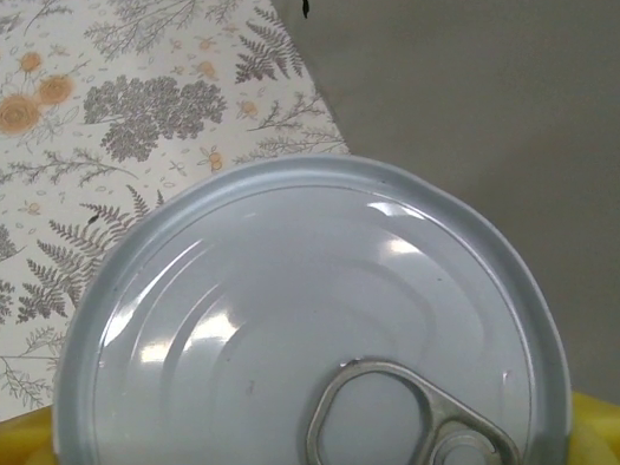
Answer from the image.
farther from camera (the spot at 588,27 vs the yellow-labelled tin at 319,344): the spot at 588,27
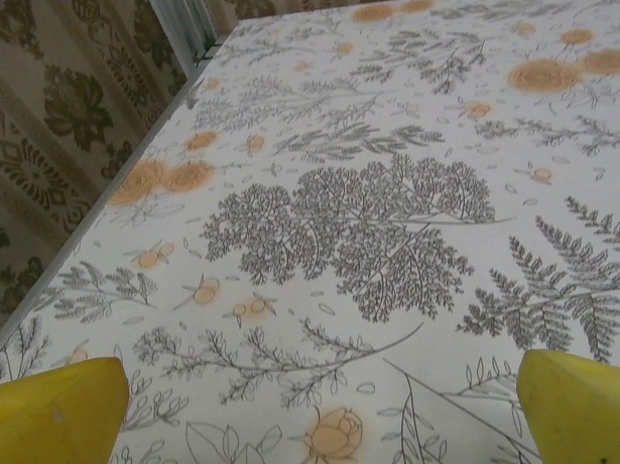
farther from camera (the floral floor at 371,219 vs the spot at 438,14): the spot at 438,14
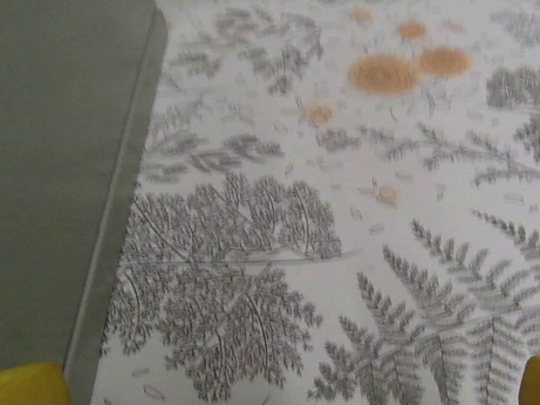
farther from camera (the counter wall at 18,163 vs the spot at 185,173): the spot at 185,173
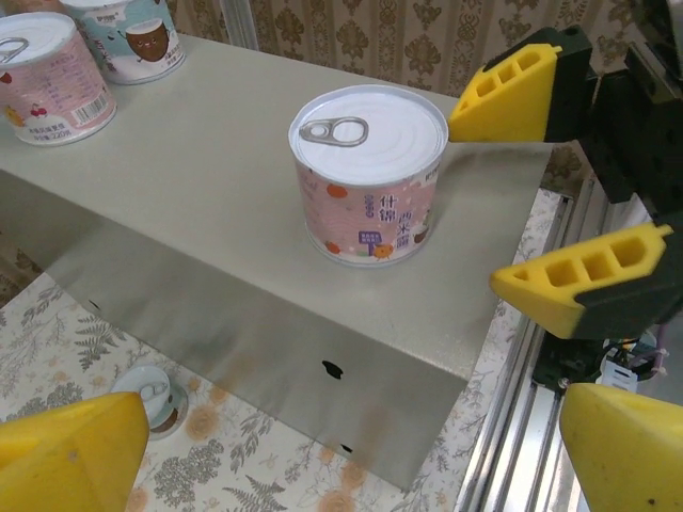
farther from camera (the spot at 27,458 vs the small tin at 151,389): the small tin at 151,389
